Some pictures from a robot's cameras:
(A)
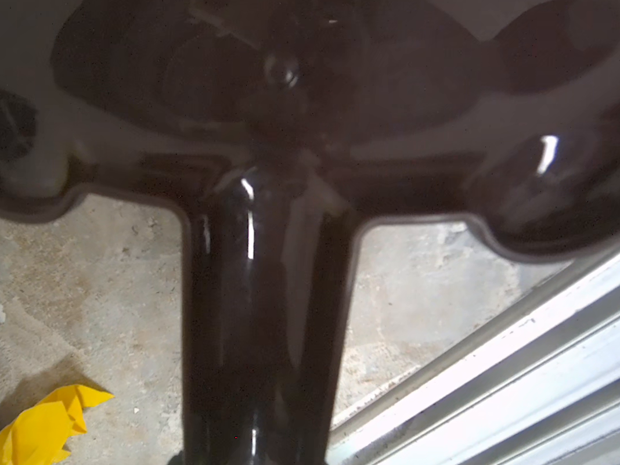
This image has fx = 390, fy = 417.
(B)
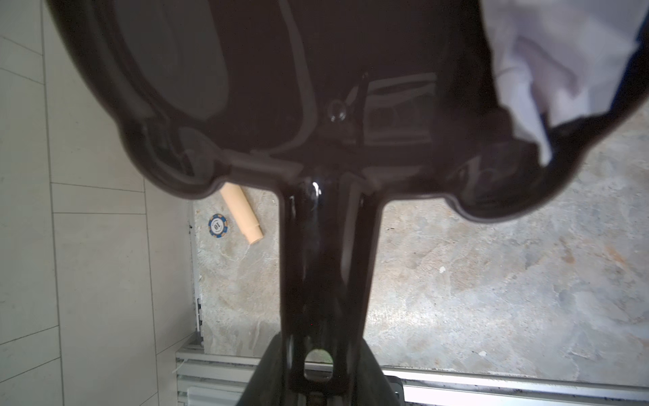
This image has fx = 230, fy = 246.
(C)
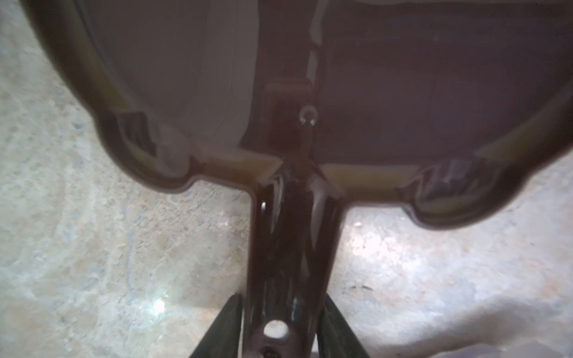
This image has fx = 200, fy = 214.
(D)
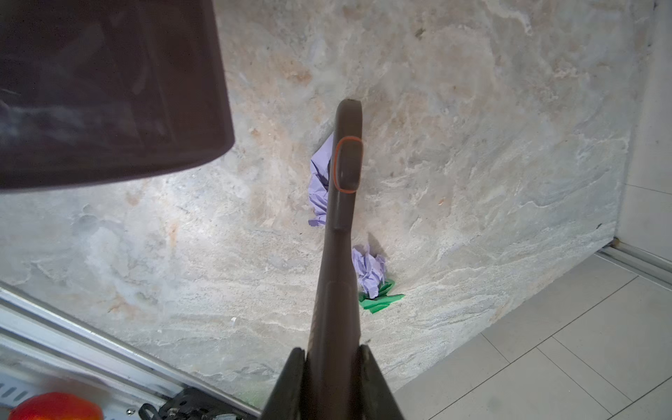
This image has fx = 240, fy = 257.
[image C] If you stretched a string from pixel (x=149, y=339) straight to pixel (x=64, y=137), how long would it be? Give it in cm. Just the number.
10.2
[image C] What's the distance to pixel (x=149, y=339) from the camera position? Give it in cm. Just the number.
11.0
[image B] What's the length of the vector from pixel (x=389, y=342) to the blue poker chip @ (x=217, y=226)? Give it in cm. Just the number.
33.6
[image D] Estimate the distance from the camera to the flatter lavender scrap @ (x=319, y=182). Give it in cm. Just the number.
24.8
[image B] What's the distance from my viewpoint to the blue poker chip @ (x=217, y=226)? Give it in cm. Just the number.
41.3
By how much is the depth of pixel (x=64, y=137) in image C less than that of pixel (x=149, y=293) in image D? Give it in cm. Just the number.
17.7
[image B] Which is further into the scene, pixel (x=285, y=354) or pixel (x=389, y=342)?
pixel (x=389, y=342)
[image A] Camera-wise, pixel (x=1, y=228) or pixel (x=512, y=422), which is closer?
pixel (x=1, y=228)
